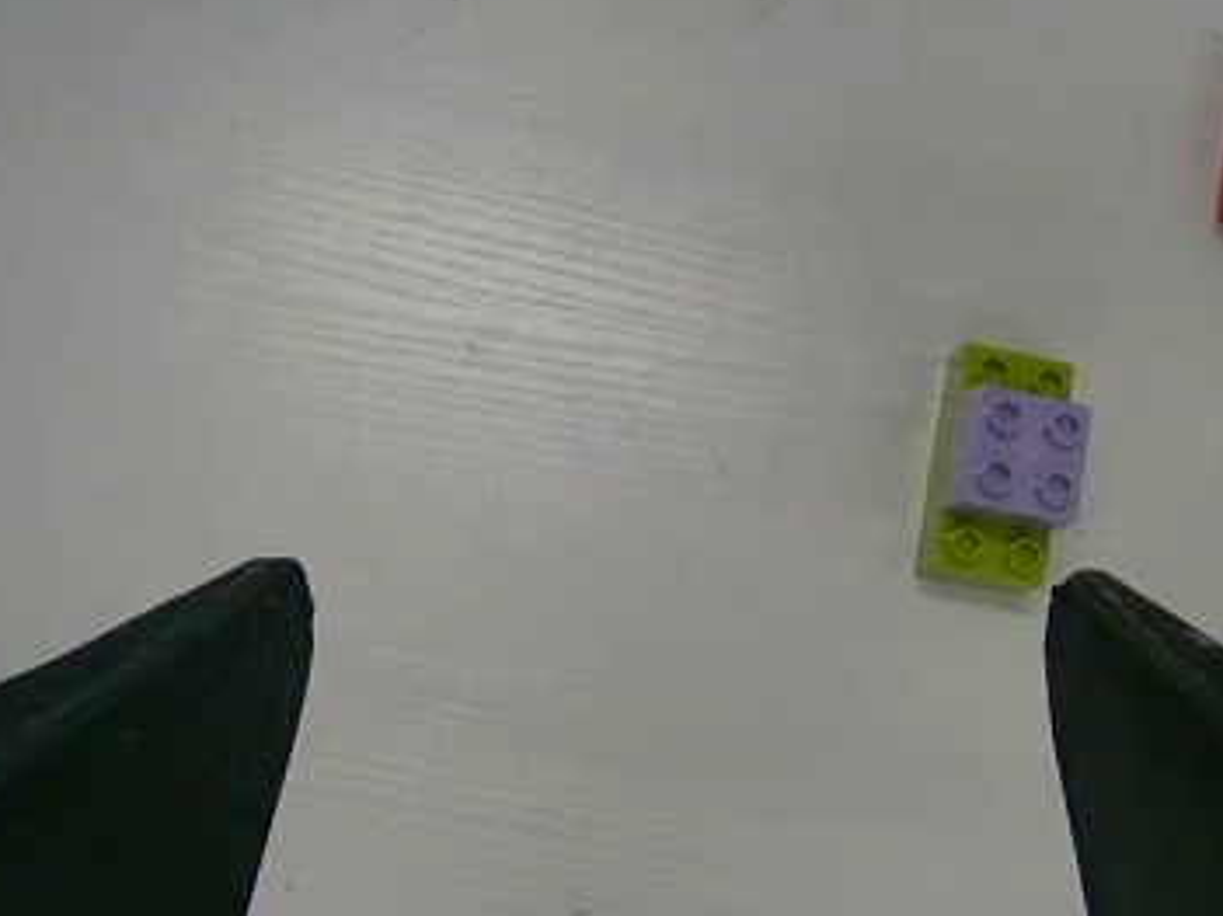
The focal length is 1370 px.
> Would taping a card over the left half of the image leave the small lavender studded plastic brick seen at <1022, 444> mostly uncovered?
[1] yes
[2] no
1
> Turn this picture through a half turn: is the lime green brick seen at <966, 548> then on the right or left of it?
[1] left
[2] right
1
